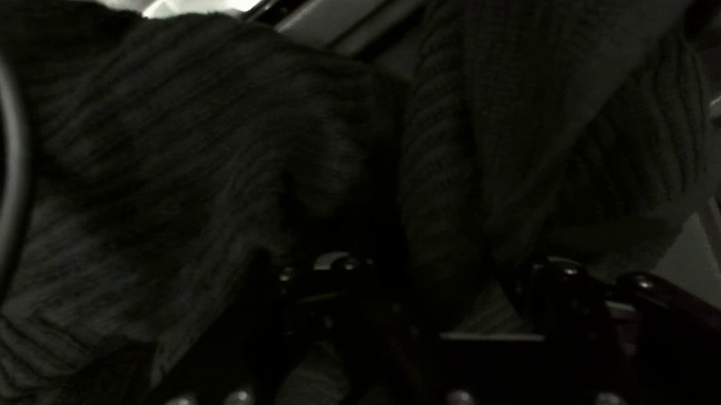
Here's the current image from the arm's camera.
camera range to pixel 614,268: 153 millimetres
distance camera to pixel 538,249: 139 millimetres
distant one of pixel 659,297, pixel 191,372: pixel 659,297
